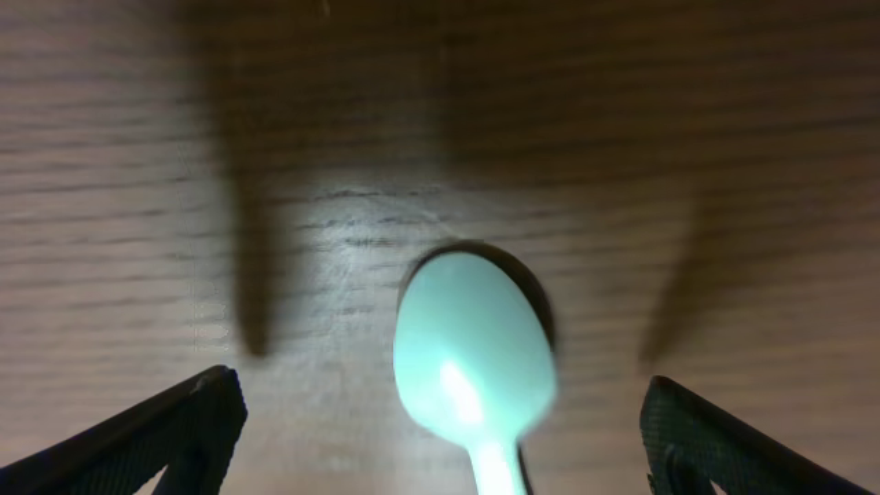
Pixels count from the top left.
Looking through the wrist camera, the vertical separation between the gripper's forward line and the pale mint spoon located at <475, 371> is 0.9 cm up.
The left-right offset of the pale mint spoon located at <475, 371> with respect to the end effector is 0.8 cm right.
